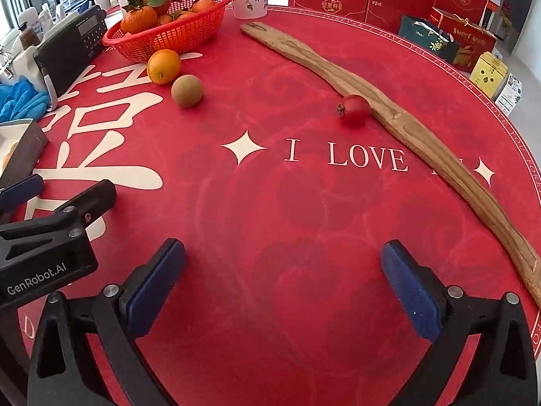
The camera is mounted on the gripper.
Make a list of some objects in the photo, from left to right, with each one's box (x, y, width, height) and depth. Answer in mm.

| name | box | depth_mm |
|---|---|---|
| orange fruit | [121, 6, 36, 29] | 181 |
| orange fruit | [147, 49, 35, 36] | 171 |
| orange fruit | [158, 14, 16, 12] | 212 |
| round brown fruit | [171, 74, 32, 34] | 156 |
| small red fruit | [338, 95, 33, 32] | 147 |
| dark green box | [399, 15, 61, 49] | 802 |

